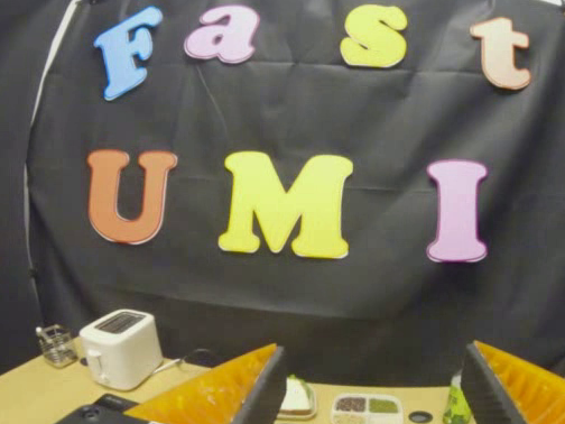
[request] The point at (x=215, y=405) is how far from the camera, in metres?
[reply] around 0.099 metres
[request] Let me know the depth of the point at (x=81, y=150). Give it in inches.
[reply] around 38.7 inches
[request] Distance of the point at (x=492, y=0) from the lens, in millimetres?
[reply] around 859 millimetres
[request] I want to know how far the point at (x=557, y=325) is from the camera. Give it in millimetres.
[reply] around 771 millimetres
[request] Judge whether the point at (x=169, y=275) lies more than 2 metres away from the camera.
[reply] no
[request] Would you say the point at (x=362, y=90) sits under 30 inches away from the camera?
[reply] no
